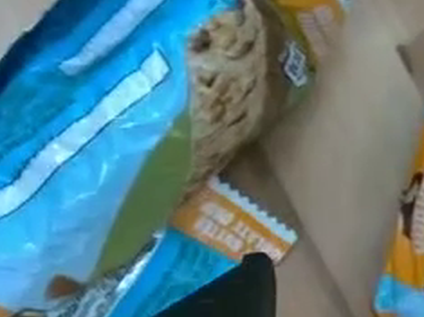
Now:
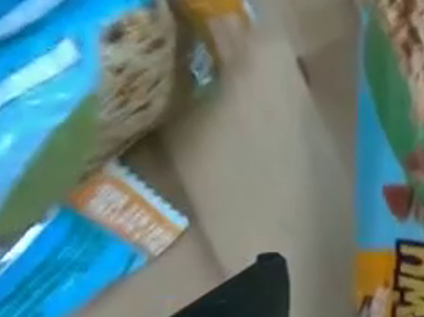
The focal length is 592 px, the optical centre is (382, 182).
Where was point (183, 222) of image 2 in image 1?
[291, 235]
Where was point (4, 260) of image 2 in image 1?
[118, 290]
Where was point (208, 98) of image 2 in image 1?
[305, 101]
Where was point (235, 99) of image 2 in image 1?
[333, 99]
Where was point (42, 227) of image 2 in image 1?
[150, 254]
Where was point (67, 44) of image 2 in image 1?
[156, 58]
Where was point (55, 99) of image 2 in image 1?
[148, 120]
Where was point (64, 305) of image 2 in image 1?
out of view
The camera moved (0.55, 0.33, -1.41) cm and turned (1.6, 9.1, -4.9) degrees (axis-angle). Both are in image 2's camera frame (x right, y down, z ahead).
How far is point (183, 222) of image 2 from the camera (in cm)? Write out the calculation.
Same point in image 1: (291, 235)
Lens distortion: small
Corrected for the turn = (291, 235) rotated by (-1.6, -9.1, 4.9) degrees = (186, 242)
Disparity in y = 242 - 222 = 20 px
Pixels from centre = 242 - 182 = 60 px
Depth = (focal length * move down - pixels from centre * move ahead) / disparity = (592 * 0.33 - 60 * (-1.41)) / 20 = (195.36 - (-84.6)) / 20 = 279.96 / 20 = 14.0 cm
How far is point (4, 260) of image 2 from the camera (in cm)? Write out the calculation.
Same point in image 1: (118, 290)
Lens distortion: too large to triangulate
Depth by eye ~ 12.4 cm
